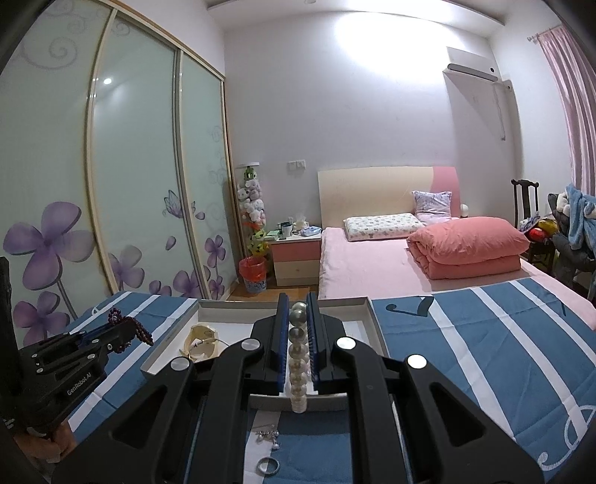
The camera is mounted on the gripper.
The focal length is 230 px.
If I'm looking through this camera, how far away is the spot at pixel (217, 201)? Roughly 2.0m.
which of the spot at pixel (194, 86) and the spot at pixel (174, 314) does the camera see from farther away The more distant is the spot at pixel (194, 86).
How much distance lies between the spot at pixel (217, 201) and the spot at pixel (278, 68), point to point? Approximately 1.6m.
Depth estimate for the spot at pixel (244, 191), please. The spot at pixel (244, 191) sits about 2.1m away.
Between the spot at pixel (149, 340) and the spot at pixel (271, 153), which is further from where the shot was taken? The spot at pixel (271, 153) lies farther out.
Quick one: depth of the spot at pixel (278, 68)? It's 1.9m away.
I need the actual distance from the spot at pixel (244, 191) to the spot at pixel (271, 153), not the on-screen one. Around 0.5m, point to point.
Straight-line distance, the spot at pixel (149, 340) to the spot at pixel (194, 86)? Looks like 2.1m.
